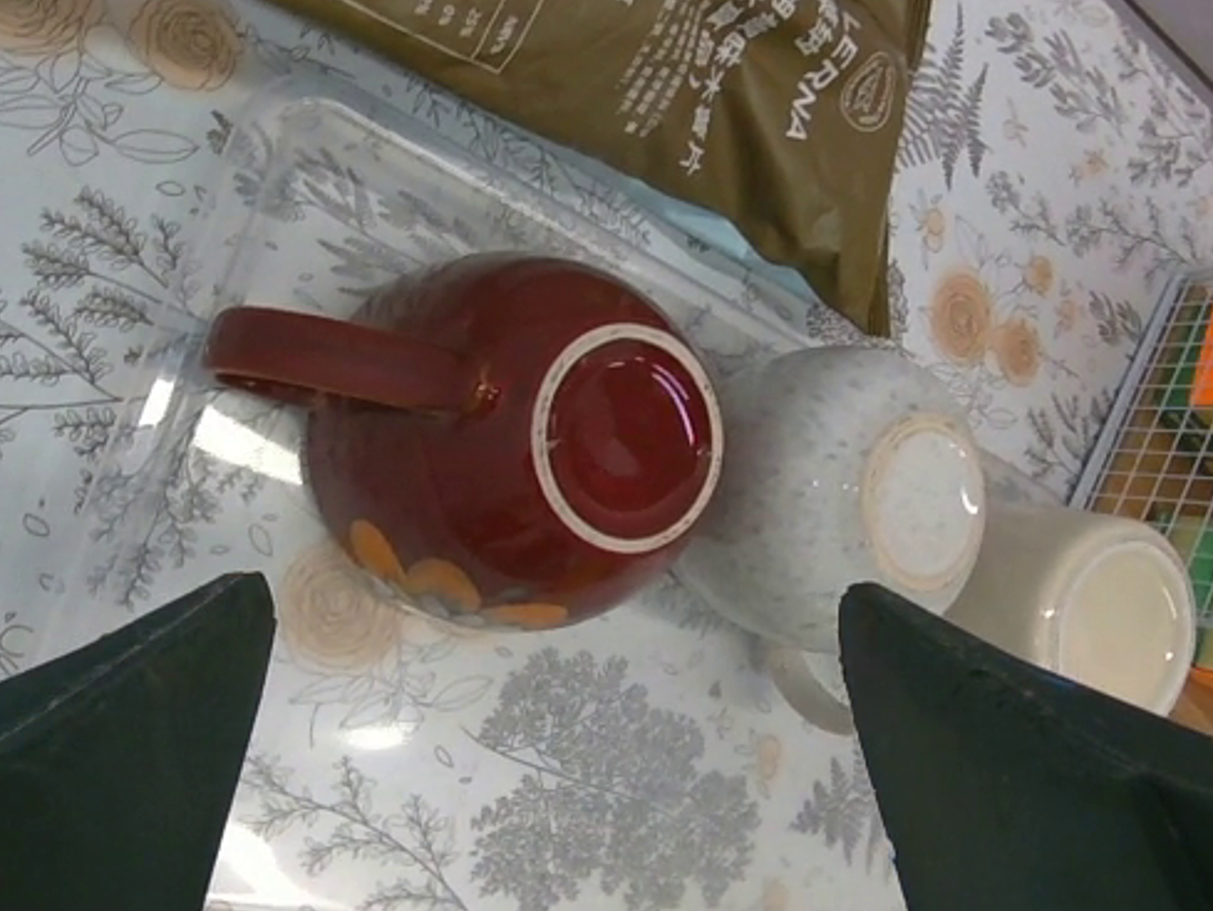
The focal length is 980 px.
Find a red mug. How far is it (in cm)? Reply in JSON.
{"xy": [517, 430], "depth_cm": 22.2}
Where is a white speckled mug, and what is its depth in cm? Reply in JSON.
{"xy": [854, 462], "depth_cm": 26.9}
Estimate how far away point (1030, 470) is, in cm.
44.3
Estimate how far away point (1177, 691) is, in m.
0.339
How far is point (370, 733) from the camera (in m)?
0.292
